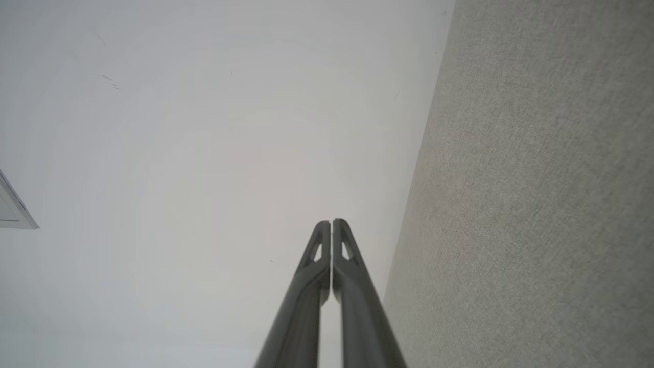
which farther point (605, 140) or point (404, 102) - Point (404, 102)
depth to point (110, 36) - 49.4 cm
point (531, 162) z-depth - 17.4 cm
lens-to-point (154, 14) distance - 48.3 cm
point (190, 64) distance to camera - 52.4 cm
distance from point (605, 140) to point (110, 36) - 74.0 cm
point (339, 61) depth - 52.6 cm
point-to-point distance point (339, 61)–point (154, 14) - 37.2 cm
